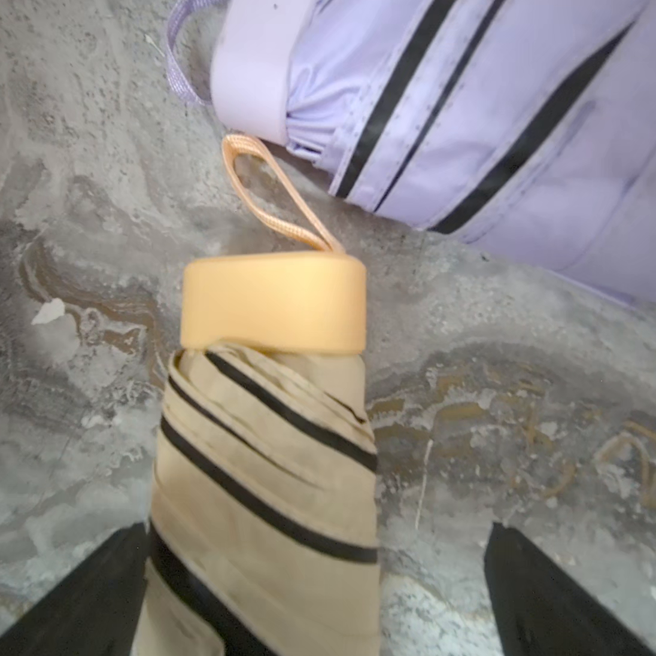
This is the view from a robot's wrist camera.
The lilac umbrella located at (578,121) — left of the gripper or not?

No.

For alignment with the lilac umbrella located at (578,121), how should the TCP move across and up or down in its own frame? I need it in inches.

right 2.1 / up 3.4

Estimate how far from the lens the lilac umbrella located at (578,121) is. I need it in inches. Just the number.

3.4

